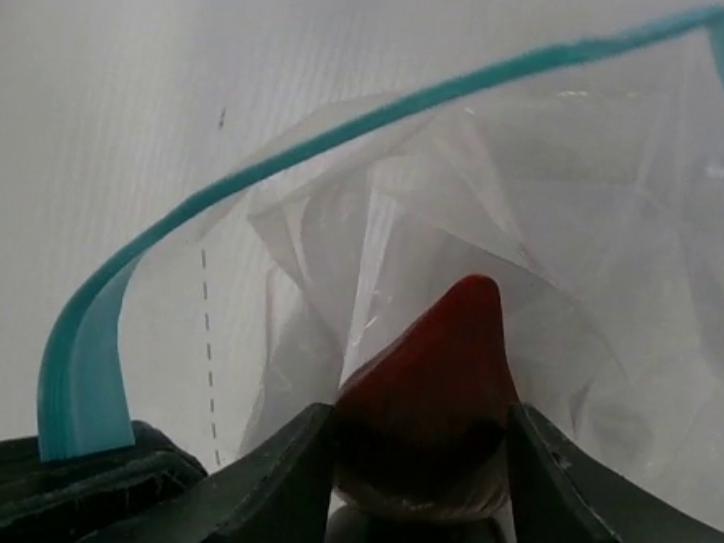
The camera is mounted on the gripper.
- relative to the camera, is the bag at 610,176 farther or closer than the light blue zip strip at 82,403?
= farther
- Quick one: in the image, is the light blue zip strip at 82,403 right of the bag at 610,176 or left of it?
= left
